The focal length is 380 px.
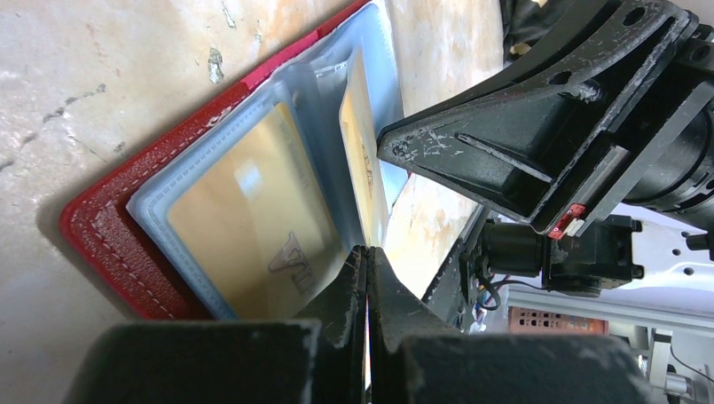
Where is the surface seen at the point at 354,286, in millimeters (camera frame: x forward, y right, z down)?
(101, -1, 22)

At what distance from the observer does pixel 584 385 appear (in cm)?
2.9

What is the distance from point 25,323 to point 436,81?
0.272 m

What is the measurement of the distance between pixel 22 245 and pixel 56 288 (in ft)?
0.033

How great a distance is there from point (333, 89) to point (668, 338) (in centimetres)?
100.5

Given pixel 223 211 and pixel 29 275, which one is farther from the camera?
pixel 223 211

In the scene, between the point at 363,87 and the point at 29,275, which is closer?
the point at 29,275

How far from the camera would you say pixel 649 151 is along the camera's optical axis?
153 mm

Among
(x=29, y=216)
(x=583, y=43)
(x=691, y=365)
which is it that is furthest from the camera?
(x=691, y=365)

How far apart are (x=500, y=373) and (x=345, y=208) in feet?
0.393

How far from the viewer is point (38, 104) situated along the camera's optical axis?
70 millimetres

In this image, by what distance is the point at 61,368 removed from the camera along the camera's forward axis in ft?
0.246

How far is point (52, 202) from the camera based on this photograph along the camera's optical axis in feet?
0.238

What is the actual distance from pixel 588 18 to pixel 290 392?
19.5cm

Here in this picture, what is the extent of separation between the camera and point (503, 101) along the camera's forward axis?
158 millimetres

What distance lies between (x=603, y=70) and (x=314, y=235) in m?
0.136

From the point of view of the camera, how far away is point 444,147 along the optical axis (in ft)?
0.566

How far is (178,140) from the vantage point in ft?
0.302

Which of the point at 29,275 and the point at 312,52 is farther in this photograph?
the point at 312,52

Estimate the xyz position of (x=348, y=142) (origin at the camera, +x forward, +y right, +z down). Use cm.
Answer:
(12.5, -0.3, -1.9)

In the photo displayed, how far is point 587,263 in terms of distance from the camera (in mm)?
369

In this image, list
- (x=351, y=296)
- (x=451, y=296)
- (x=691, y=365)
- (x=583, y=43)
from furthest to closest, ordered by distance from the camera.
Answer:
(x=691, y=365)
(x=451, y=296)
(x=583, y=43)
(x=351, y=296)

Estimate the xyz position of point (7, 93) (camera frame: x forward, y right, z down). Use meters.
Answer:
(0.066, -0.059, -0.018)
